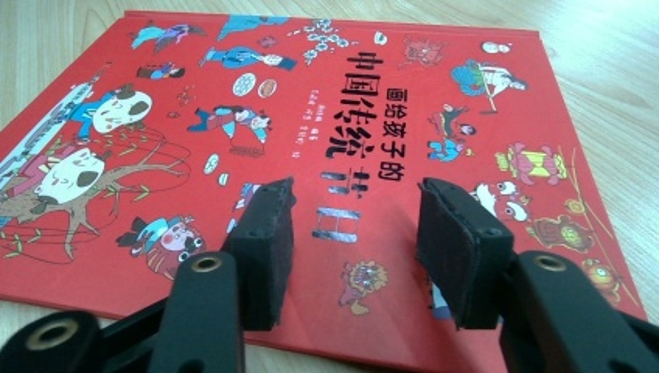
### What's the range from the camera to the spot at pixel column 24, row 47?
21.1 cm

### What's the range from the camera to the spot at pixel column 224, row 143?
13.9 cm

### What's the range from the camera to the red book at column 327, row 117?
14.6 cm

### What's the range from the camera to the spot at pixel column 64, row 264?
10.9 cm

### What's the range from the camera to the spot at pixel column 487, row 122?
14.1 cm

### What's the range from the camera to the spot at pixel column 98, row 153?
13.9 cm

